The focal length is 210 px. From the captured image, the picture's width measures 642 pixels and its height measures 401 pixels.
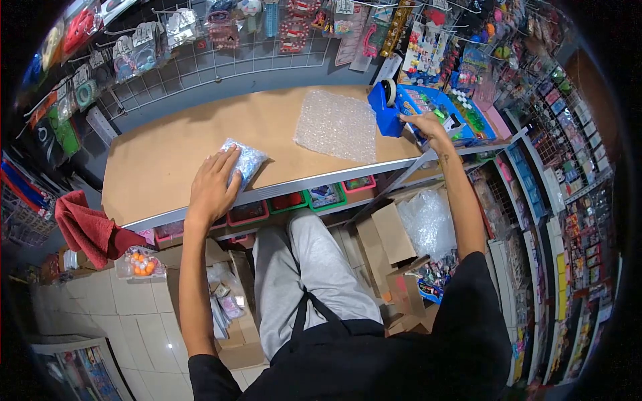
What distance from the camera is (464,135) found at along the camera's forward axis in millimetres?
549

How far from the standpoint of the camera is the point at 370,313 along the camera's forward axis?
49.3 cm

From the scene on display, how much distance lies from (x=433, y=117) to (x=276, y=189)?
390mm

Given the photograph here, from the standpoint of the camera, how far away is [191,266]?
286 millimetres

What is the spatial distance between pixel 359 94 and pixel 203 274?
614 mm

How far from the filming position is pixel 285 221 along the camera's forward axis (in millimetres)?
672

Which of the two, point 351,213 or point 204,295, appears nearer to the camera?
point 204,295

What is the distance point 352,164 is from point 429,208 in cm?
33.9

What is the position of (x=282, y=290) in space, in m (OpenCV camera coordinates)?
(-0.085, 0.231, 0.513)

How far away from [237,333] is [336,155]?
1.00 meters

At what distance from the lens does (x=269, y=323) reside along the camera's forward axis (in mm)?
453

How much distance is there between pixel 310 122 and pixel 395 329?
1063 millimetres

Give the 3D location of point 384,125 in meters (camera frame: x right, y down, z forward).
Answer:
(0.186, -0.210, 0.502)

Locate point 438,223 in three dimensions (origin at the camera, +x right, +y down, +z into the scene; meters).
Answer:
(0.411, 0.064, 0.595)

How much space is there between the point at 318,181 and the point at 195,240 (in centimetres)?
29.1

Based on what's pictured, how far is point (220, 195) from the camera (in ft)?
1.08

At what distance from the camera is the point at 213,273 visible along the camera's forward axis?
0.94 metres

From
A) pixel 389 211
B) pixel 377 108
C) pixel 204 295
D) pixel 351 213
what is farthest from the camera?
pixel 351 213

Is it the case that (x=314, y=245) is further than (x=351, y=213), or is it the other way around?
(x=351, y=213)

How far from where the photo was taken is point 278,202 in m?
0.67

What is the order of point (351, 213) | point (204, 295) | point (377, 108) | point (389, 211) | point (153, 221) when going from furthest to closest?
point (351, 213), point (389, 211), point (377, 108), point (153, 221), point (204, 295)

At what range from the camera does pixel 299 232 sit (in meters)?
0.60
